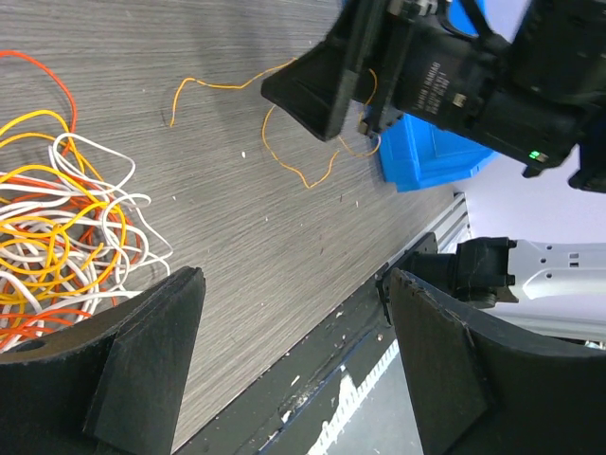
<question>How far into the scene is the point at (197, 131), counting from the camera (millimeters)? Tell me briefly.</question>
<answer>The distance from the camera to the point at (197, 131) is 293 millimetres.</answer>
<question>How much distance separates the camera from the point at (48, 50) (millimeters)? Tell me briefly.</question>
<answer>From the lens, the point at (48, 50) is about 217 millimetres away.</answer>
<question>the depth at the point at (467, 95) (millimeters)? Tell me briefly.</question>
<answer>The z-distance from the camera to the point at (467, 95) is 223 millimetres.</answer>
